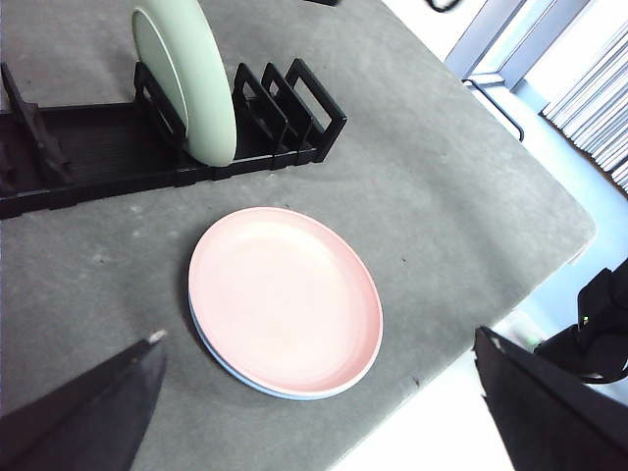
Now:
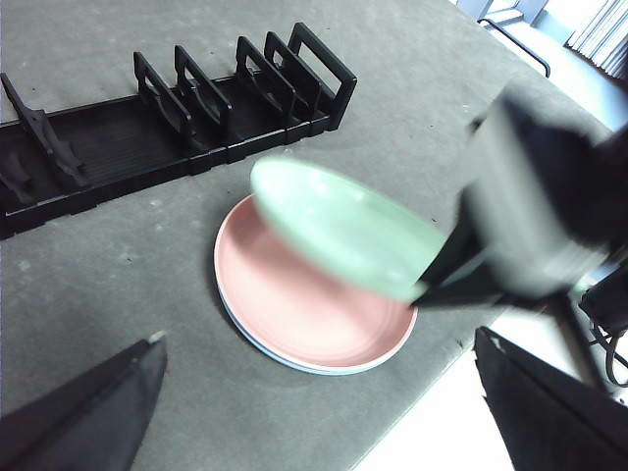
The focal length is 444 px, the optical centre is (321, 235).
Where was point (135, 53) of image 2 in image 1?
[138, 63]
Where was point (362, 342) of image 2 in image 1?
[323, 370]
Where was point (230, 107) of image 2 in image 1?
hidden
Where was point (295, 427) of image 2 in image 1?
[248, 448]
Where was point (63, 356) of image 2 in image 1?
[21, 350]
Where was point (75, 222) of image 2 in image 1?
[52, 217]
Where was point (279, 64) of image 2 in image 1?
[274, 93]
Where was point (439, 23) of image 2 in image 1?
[427, 77]
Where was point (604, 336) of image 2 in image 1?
hidden
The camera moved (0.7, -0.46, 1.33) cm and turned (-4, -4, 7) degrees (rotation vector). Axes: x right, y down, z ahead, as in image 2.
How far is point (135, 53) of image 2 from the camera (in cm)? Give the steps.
In image 1: (138, 63)
Lens distortion: small
Corrected for the turn = (138, 63) rotated by (4, 4, -7) degrees = (147, 54)
Parallax in x = 147 - 135 = 12 px
Pixels from centre = 147 - 321 = -174 px
Depth = (focal length × move right - pixels from centre × move ahead) / parallax = (444 × 0.7 - (-174) × 1.33) / 12 = (310.8 - (-231.42)) / 12 = 542.22 / 12 = 45.2 cm
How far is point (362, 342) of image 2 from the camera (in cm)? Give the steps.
In image 1: (323, 370)
Lens distortion: small
Corrected for the turn = (323, 370) rotated by (4, 4, -7) degrees = (368, 334)
Parallax in y = 334 - 342 = -8 px, too small to triangulate
Estimated depth ≈ 41.0 cm
